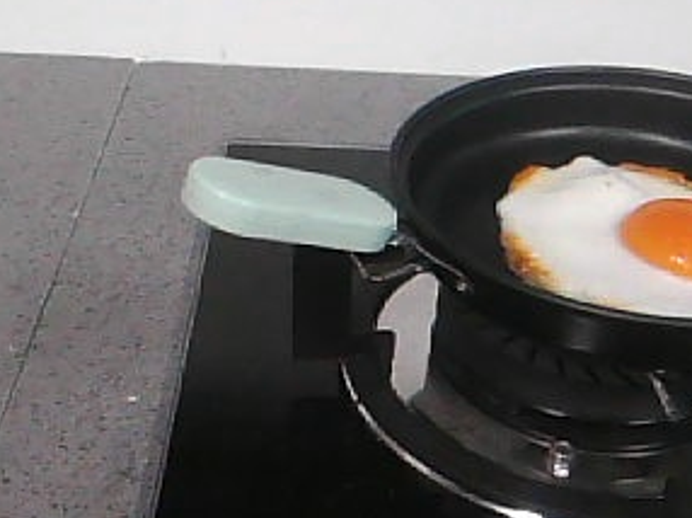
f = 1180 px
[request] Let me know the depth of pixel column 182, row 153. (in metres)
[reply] About 0.59m.
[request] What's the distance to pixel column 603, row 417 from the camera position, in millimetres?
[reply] About 387mm.
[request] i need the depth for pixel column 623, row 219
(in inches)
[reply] About 16in.
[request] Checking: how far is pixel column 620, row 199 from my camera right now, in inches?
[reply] About 16in.
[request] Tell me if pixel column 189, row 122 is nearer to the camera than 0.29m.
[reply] No.
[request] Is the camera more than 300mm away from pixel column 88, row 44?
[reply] Yes.
